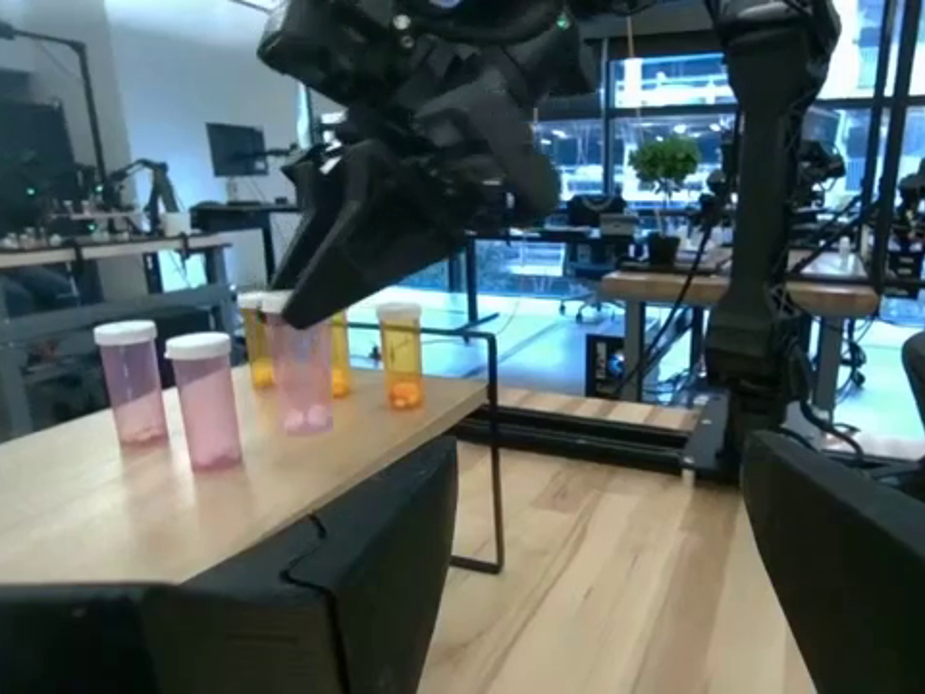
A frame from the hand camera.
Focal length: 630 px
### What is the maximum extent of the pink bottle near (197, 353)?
0.064 meters.

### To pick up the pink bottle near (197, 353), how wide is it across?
0.023 meters.

